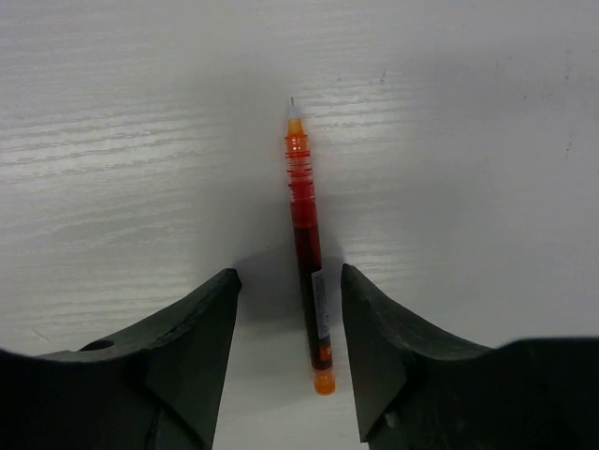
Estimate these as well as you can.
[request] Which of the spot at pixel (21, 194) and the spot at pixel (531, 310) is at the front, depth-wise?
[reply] the spot at pixel (21, 194)
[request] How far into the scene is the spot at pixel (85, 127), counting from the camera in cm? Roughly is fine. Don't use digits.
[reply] thirteen centimetres
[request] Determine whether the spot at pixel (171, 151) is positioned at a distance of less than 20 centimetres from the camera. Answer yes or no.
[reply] yes
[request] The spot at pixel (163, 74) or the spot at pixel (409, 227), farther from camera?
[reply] the spot at pixel (409, 227)
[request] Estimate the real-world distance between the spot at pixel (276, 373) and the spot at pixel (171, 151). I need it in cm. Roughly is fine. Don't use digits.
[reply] ten centimetres
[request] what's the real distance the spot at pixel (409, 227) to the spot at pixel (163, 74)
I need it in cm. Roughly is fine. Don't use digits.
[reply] eleven centimetres
